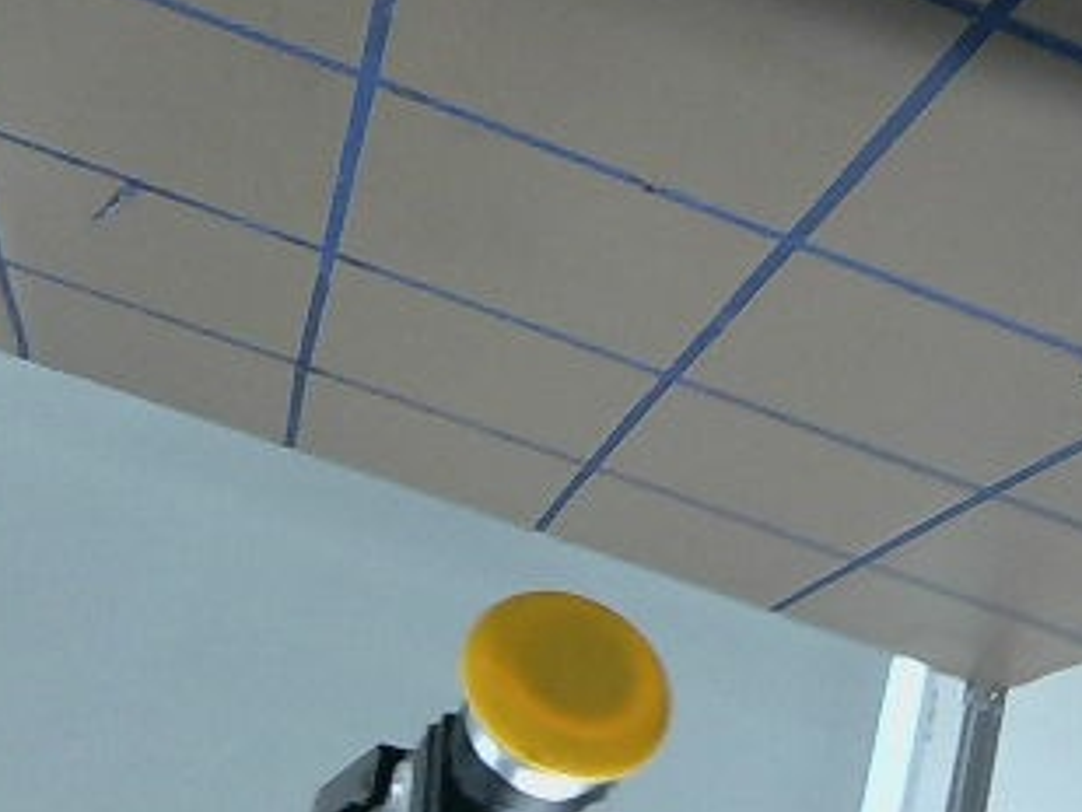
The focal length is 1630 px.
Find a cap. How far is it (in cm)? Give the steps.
Position in the image: (565, 680)
Edges: (463, 689), (670, 689)
Span in the image = 670 - 463 = 207 px
Real span ≈ 4.3 cm
Distance = focal length · real span / span in the image = 1630 · 4.3 / 207 = 33.9 cm
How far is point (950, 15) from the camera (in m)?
0.669
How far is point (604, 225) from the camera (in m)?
0.918
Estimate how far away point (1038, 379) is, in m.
0.952
